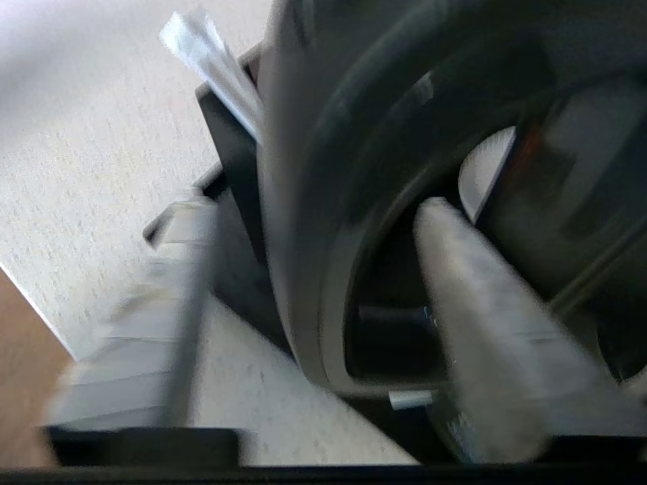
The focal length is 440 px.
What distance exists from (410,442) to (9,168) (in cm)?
37.4

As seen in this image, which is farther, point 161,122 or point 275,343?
point 161,122

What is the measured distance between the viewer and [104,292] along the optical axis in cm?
28.0

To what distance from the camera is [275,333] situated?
25.0cm

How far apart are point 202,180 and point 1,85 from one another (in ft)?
0.869

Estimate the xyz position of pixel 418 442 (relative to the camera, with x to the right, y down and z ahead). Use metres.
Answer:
(0.046, 0.098, 0.215)

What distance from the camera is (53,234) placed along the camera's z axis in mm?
307

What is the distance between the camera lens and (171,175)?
0.326 metres

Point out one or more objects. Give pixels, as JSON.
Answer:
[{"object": "loop handle", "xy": [335, 269]}]

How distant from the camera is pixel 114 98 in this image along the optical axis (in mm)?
379

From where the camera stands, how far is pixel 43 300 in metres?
0.280

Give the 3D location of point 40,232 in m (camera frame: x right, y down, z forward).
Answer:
(-0.215, -0.007, 0.309)

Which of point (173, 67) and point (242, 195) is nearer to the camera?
point (242, 195)

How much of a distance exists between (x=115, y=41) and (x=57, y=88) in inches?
3.06

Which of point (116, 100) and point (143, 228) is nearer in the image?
point (143, 228)

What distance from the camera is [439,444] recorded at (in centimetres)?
21.5

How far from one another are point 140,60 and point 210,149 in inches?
5.87

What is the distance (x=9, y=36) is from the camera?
44.0 cm
